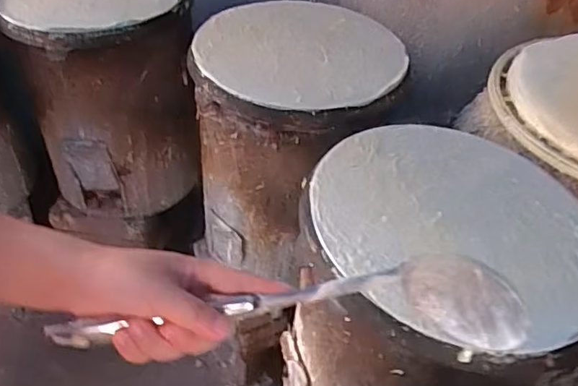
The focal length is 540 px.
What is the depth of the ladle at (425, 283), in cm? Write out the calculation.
Opposite edges: (44, 327), (526, 333)
Actual size ≈ 35.0 cm
Apparent size = √((526 - 44)² + (333 - 327)²) = 482 px
Distance from the camera = focal length × actual size / apparent size = 540 × 35.0 / 482 = 39.2 cm
